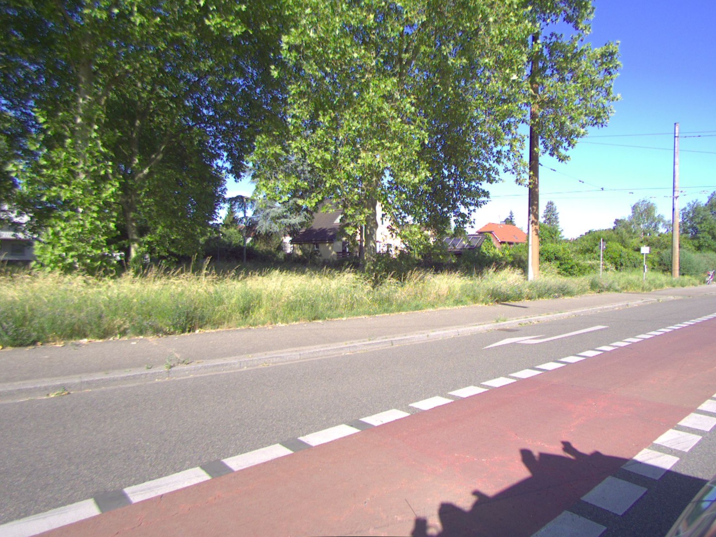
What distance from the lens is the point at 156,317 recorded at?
27.2 feet

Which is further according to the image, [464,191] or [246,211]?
[246,211]

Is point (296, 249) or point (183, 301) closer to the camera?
point (183, 301)

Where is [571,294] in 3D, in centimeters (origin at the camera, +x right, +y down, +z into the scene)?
(854, 99, 1764)

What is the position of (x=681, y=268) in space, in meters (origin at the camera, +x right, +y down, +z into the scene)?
(21.38, -0.01, 29.03)

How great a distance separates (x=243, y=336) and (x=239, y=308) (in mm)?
1481

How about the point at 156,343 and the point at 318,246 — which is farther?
the point at 318,246

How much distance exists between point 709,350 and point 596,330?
2.44 meters

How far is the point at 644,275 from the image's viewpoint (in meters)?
26.6

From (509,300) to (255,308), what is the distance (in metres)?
9.01

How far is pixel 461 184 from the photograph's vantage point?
17.3m

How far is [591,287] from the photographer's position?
63.9ft

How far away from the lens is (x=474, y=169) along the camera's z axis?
15.4 meters

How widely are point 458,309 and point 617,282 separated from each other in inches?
492

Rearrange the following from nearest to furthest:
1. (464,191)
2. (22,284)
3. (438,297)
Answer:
(22,284)
(438,297)
(464,191)

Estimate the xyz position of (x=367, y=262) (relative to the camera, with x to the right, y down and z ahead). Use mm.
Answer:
(360, -219, 16048)

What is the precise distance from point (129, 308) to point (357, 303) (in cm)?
514

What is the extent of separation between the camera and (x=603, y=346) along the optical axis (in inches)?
315

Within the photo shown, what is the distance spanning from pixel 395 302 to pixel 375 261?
3918mm

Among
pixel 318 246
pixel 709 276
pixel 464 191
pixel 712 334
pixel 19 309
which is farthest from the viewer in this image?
pixel 318 246

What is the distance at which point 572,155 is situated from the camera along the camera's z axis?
15011 millimetres

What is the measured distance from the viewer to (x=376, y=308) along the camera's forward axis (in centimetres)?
1140

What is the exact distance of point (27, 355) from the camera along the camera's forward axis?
21.3ft
